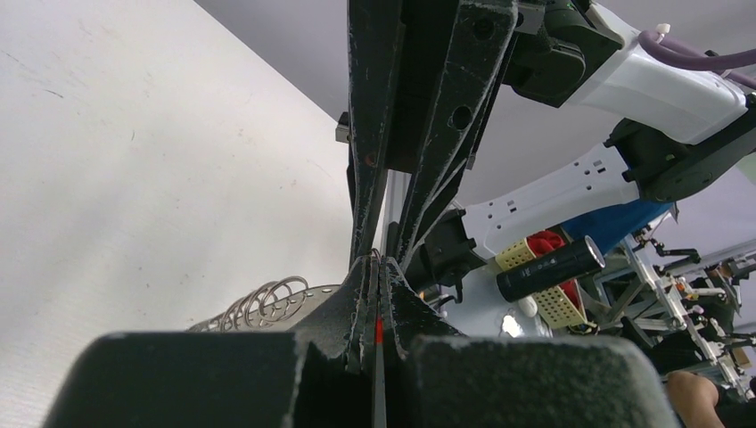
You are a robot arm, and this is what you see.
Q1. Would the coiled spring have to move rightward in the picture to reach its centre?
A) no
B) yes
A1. B)

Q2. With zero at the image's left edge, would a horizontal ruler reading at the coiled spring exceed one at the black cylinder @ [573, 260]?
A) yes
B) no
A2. B)

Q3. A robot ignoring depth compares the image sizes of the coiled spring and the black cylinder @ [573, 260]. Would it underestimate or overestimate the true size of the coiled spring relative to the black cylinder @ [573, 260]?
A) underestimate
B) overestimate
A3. B)

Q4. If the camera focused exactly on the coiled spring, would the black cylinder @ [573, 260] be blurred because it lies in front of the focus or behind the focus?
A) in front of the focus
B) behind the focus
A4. B)

